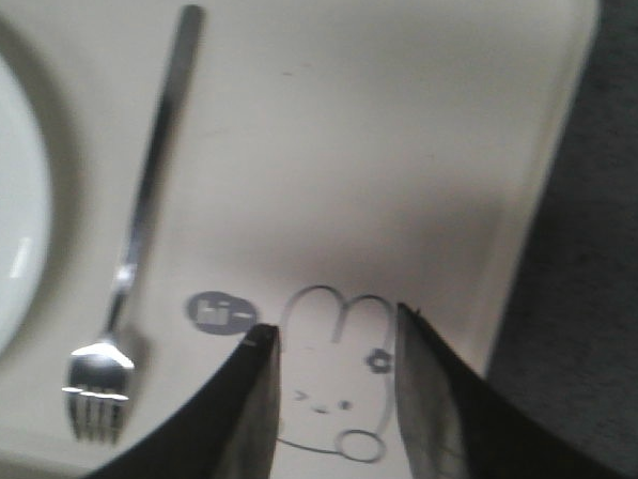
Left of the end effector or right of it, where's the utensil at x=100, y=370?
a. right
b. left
b
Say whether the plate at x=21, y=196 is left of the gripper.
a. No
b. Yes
b
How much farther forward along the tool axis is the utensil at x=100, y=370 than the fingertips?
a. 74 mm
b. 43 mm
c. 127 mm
a
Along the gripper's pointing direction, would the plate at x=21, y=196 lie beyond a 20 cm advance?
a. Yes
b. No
b
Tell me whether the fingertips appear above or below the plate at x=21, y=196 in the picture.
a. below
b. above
a
